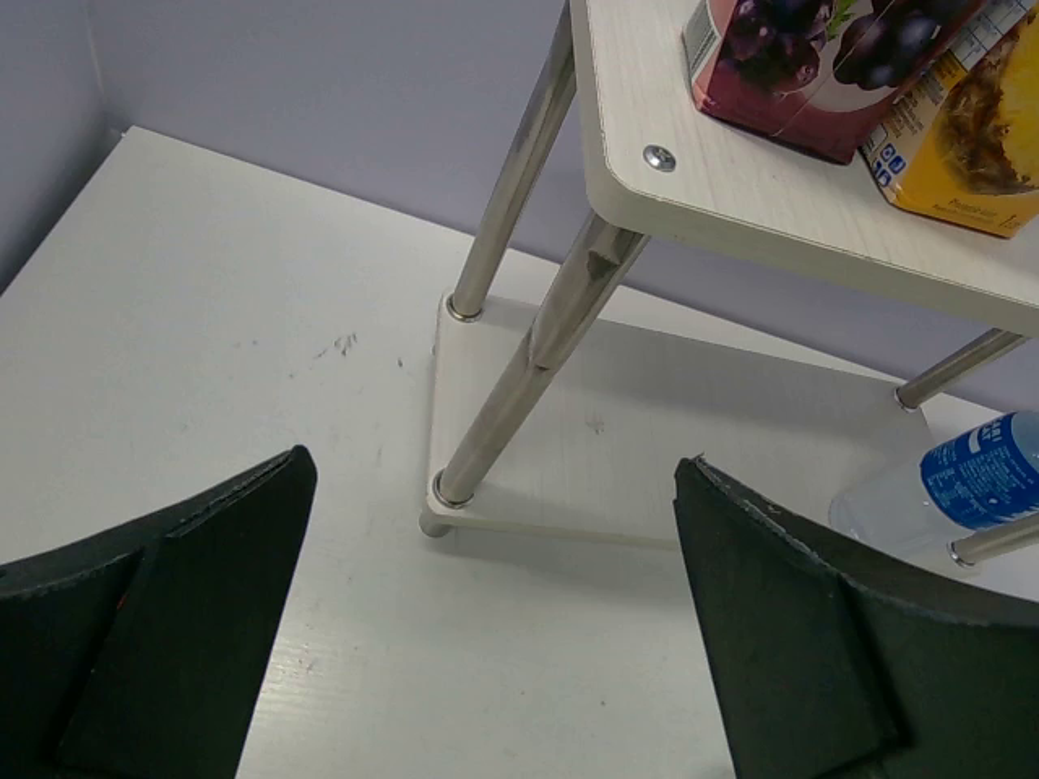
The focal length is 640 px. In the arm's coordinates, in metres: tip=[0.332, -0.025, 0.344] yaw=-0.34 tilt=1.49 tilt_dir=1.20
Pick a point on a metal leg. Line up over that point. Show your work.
Metal leg: at (557, 81)
Spot straight below the gripper: (340, 693)
Offset right in the picture ≈ 0.041 m
Offset up in the picture ≈ 0.269 m
Picture right, in the arm's axes = (cos(yaw), sin(yaw)) = (cos(-0.34), sin(-0.34)) = (0.943, -0.333)
Picture up, in the arm's axes = (-sin(yaw), cos(yaw)) = (0.333, 0.943)
Move = offset right × picture right + offset up × picture up = 0.041 × (0.943, -0.333) + 0.269 × (0.333, 0.943) = (0.128, 0.240) m
New position = tip + move = (0.332, -0.025) + (0.128, 0.240) = (0.460, 0.215) m
Distance to move = √(0.128² + 0.240²) = 0.272 m
Lined up to begin with (within 0.02 m)? 0.272 ≥ 0.02, so no
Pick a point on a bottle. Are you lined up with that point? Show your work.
Bottle: at (976, 482)
Spot straight below the gripper: (340, 693)
Offset right in the picture ≈ 0.378 m
Offset up in the picture ≈ 0.126 m
Picture right, in the arm's axes = (cos(yaw), sin(yaw)) = (cos(-0.34), sin(-0.34)) = (0.943, -0.333)
Picture up, in the arm's axes = (-sin(yaw), cos(yaw)) = (0.333, 0.943)
Move = offset right × picture right + offset up × picture up = 0.378 × (0.943, -0.333) + 0.126 × (0.333, 0.943) = (0.398, -0.007) m
New position = tip + move = (0.332, -0.025) + (0.398, -0.007) = (0.730, -0.032) m
Distance to move = √(0.398² + (-0.007)²) = 0.398 m
Lined up (within 0.02 m)? 0.398 ≥ 0.02, so no
